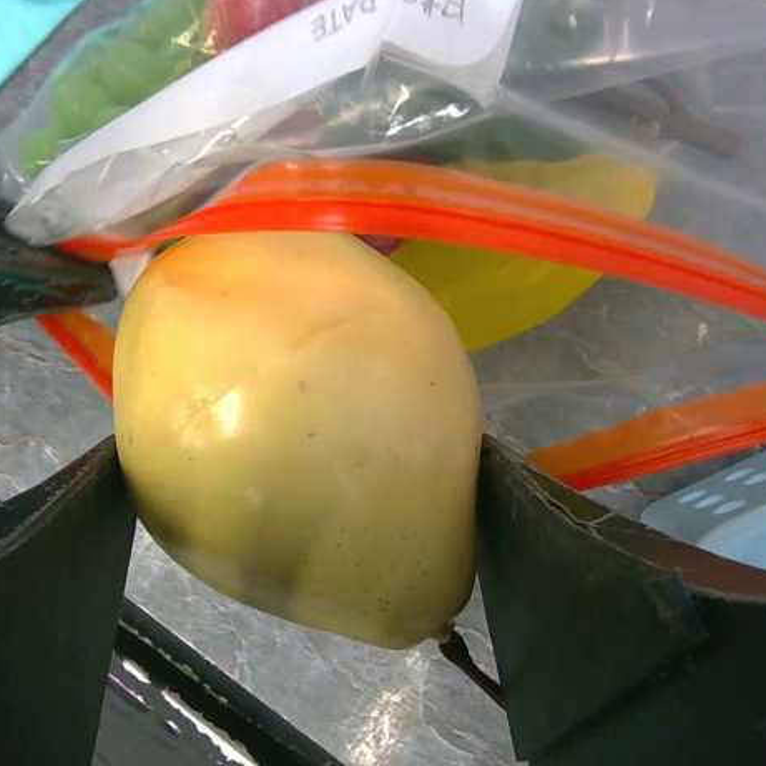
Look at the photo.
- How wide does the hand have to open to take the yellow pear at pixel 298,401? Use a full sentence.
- The real-world width of the yellow pear at pixel 298,401 is close to 6.5 centimeters.
